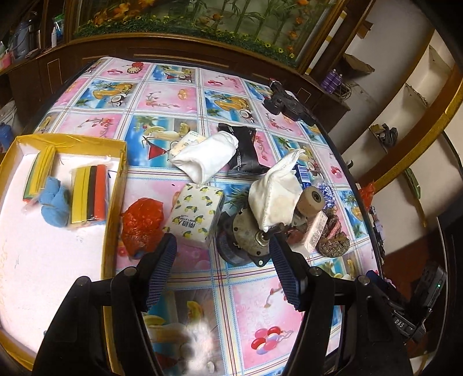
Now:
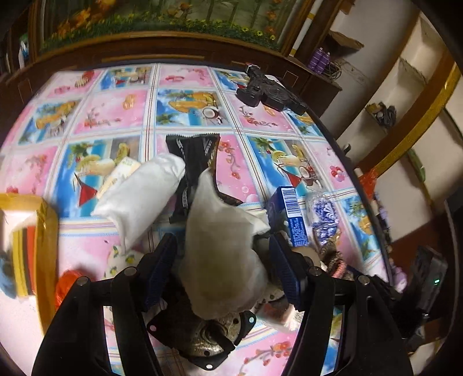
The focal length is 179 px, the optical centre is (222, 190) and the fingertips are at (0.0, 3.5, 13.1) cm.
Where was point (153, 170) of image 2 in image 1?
[221, 139]
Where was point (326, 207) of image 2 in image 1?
[326, 189]
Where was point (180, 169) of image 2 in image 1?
[236, 144]
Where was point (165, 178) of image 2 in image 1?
[230, 146]
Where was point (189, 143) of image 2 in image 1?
[237, 130]
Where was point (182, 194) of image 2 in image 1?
[236, 159]
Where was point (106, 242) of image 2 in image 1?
[173, 185]
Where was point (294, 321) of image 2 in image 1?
[309, 244]
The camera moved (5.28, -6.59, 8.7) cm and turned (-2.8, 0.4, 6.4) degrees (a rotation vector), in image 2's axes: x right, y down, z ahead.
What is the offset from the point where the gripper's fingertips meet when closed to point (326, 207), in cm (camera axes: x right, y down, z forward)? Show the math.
In image 1: (326, 189)
Lens distortion: too large to triangulate
Depth ≈ 22.8 cm
Right of the camera ≈ 15.2 cm
Down from the camera ≈ 2.6 cm
Offset = (right, down, depth) - fingertips = (15.2, 2.6, 22.8) - (0.0, 3.5, 13.1) = (15.2, -0.9, 9.7) cm
Between the fingers? no
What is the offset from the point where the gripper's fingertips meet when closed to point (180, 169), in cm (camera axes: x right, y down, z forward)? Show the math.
In image 1: (236, 144)
Lens distortion: small
With the camera's turn undone = (236, 144) rotated by (2.8, -0.4, -6.4) degrees = (229, 133)
Shift in x = 229 - 180 = 49 px
Pixels from centre = 229 - 222 = 7 px
Depth = (focal length * move right - pixels from centre * move ahead) / shift = (179 * 5.28 - 7 * 8.7) / 49 = (945.12 - 60.9) / 49 = 884.22 / 49 = 18.0 cm
Right of the camera = (x - centre x) * depth / focal length = (180 - 222) * 18.0 / 179 = -4.2 cm
Down from the camera = (y - centre y) * depth / focal length = (169 - 190) * 18.0 / 179 = -2.1 cm
Offset = (right, down, depth) - fingertips = (-4.2, -2.1, 18.0) - (0.0, 3.5, 13.1) = (-4.2, -5.6, 4.9) cm
Between the fingers? no
